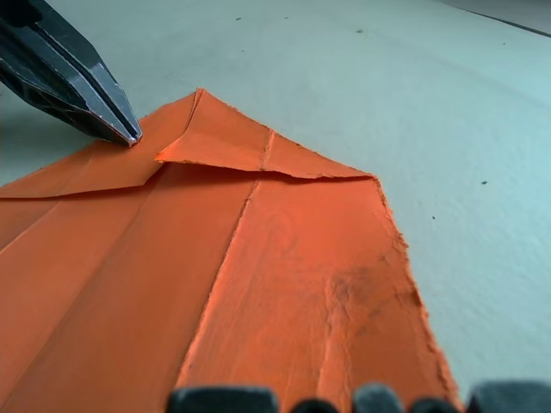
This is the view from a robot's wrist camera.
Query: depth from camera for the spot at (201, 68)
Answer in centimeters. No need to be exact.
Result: 17
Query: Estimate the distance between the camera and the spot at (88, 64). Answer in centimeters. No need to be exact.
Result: 13
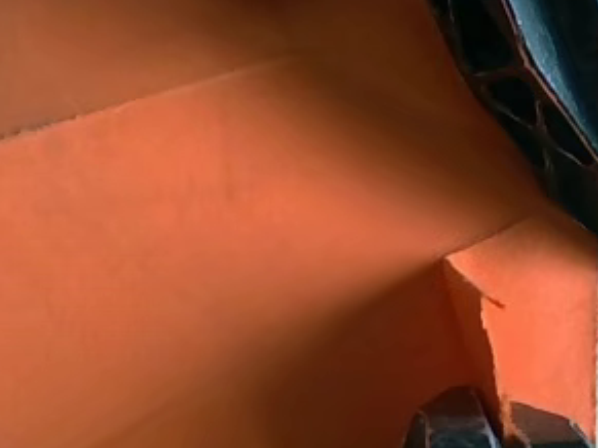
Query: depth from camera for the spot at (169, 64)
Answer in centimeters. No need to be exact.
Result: 13
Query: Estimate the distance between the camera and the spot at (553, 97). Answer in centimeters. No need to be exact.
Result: 11
